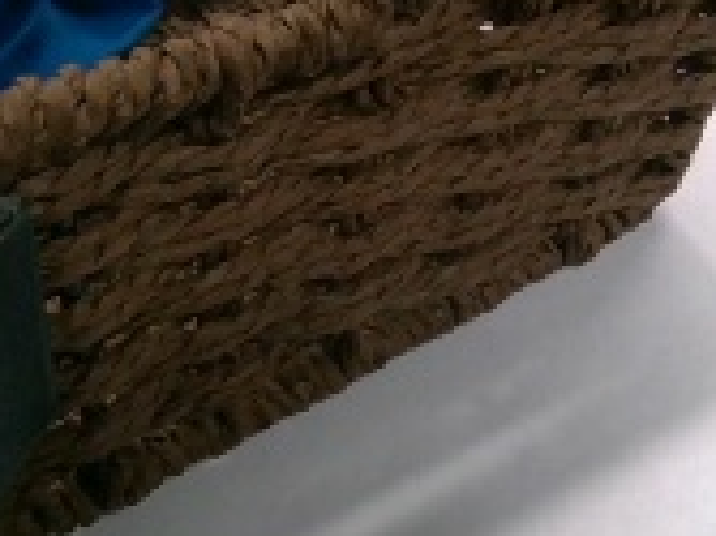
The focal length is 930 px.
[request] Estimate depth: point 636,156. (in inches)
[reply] 6.8 in
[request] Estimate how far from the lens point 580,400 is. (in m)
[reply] 0.167 m
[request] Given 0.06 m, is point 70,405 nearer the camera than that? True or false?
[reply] False
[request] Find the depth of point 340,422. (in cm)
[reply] 16.1 cm
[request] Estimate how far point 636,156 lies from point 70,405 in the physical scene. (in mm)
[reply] 110 mm
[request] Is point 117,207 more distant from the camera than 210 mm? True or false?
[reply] False
